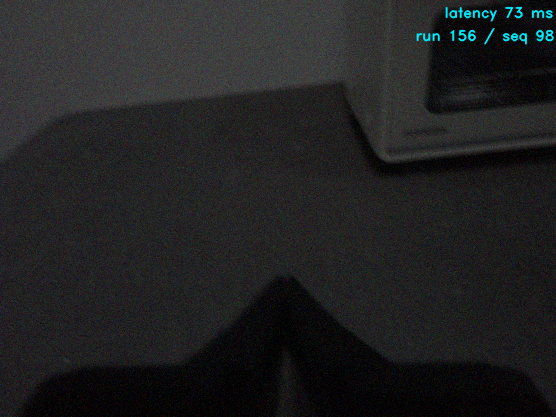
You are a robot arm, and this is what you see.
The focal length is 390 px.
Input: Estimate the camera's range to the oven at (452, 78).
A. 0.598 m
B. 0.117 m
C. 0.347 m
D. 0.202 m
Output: C
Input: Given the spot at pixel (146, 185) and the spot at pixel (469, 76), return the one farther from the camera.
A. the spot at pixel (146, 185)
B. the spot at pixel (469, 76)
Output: A
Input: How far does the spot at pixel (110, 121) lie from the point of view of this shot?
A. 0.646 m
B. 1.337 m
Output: A
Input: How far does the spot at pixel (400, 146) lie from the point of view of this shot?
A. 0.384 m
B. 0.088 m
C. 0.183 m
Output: A
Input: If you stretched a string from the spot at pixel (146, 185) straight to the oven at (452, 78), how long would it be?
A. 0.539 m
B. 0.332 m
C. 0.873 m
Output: B
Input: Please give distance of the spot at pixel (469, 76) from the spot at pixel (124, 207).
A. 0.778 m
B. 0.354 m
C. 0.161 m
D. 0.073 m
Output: B
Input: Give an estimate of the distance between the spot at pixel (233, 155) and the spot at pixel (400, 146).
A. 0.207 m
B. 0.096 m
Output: A
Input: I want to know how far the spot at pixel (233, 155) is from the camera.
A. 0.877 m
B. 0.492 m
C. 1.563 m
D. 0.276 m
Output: B
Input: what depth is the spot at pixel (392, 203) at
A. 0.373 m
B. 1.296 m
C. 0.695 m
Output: A
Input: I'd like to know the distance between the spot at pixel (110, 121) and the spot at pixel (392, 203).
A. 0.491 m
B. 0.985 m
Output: A
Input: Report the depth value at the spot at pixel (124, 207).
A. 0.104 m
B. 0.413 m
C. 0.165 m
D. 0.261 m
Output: B
